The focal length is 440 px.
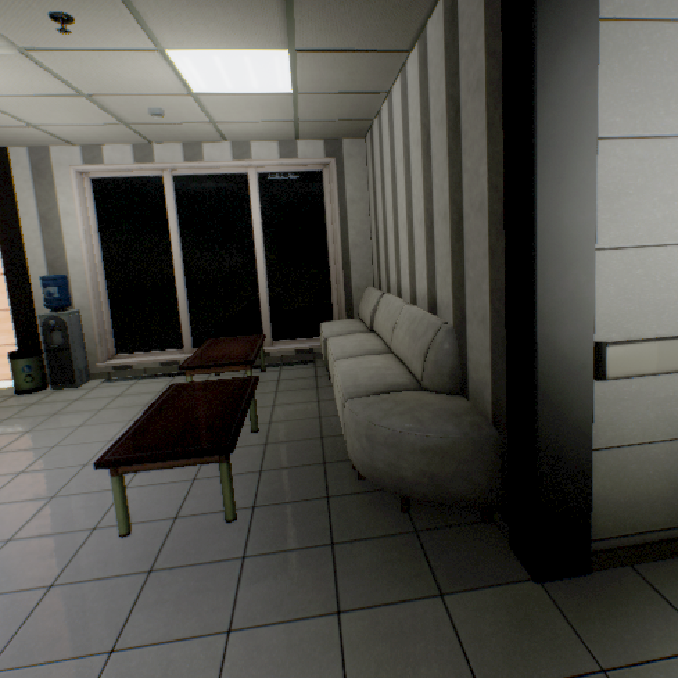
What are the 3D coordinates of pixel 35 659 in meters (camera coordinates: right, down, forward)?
(-1.31, 1.39, 2.14)

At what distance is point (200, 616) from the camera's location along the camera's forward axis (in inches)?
89.0

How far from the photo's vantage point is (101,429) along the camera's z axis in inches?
190

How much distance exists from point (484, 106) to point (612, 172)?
80 cm

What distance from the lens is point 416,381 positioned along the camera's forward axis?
11.5 ft

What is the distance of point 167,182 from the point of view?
21.4 ft

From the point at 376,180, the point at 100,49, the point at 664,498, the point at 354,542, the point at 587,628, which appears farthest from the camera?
the point at 376,180

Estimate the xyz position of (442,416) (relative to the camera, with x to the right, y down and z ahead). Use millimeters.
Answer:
(655, 475, 2745)

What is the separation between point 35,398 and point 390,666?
19.5ft

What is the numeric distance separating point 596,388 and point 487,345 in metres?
0.66

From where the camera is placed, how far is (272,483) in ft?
11.2

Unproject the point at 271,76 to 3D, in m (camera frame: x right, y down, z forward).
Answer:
(-0.61, -2.42, 4.00)

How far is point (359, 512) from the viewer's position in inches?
116

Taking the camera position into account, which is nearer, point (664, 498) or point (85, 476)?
point (664, 498)

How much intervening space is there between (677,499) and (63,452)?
4.74m

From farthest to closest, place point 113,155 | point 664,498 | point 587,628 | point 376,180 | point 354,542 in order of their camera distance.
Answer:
point 113,155 → point 376,180 → point 354,542 → point 664,498 → point 587,628

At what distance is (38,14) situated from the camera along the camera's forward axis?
2.88 meters

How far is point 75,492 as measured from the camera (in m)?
3.56

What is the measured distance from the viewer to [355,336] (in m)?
5.37

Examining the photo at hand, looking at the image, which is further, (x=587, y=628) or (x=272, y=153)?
(x=272, y=153)

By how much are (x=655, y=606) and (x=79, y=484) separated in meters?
3.83

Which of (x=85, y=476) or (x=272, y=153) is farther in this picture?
(x=272, y=153)

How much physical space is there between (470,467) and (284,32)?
328 cm
